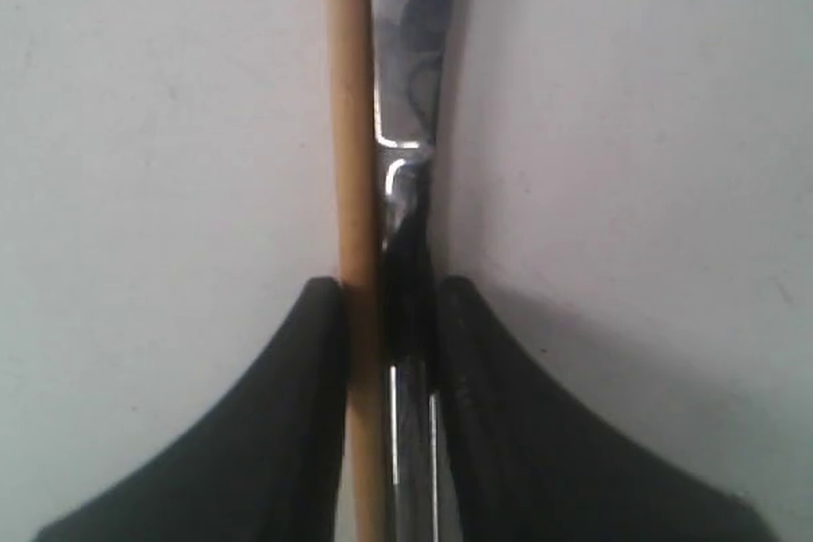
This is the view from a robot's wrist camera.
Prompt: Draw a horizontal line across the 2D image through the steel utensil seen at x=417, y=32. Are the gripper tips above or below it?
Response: below

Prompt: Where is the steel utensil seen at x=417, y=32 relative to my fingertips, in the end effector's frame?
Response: right 0.007 metres / up 0.059 metres / forward 0.006 metres

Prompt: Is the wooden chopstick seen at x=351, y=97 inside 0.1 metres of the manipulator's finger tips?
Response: yes

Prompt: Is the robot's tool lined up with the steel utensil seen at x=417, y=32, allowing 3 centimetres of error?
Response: no

